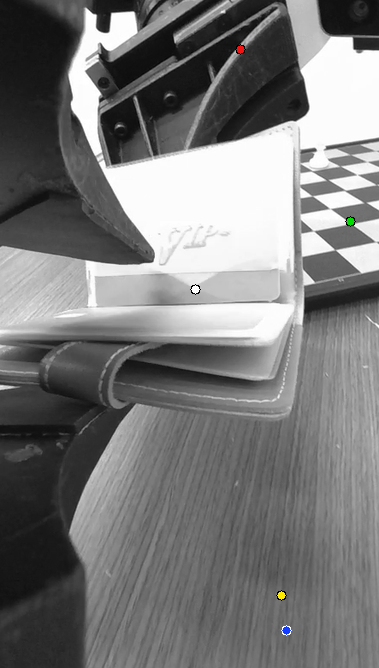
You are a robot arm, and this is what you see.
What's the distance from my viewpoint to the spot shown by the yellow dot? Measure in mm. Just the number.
141
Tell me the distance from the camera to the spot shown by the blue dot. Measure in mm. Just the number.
133
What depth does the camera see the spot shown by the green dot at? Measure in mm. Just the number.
322
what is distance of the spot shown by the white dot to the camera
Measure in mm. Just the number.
148
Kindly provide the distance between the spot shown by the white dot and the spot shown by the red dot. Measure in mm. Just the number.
107
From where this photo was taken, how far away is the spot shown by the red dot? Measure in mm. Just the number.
156
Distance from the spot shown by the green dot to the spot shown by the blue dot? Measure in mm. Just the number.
298
